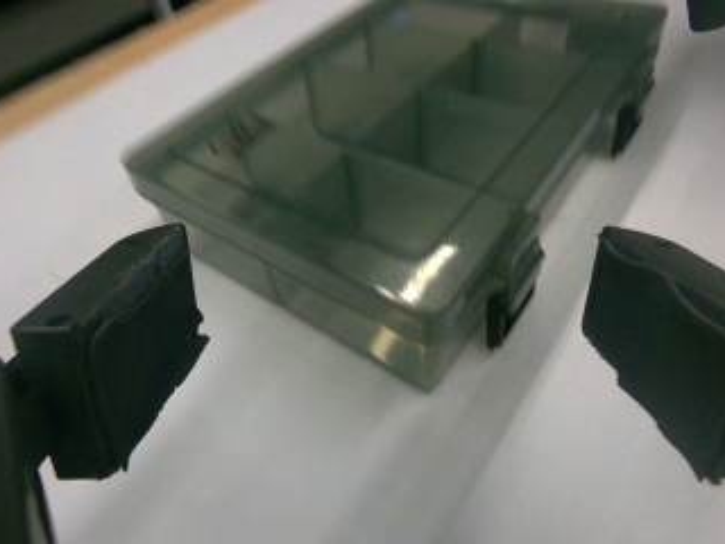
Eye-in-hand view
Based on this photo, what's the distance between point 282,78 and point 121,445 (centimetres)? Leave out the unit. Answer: 18.2
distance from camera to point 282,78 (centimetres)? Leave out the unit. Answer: 21.7
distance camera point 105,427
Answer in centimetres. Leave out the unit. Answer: 7.0
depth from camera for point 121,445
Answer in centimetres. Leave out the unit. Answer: 7.4
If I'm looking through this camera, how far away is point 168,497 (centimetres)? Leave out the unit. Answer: 14.2
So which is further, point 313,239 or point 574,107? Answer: point 574,107
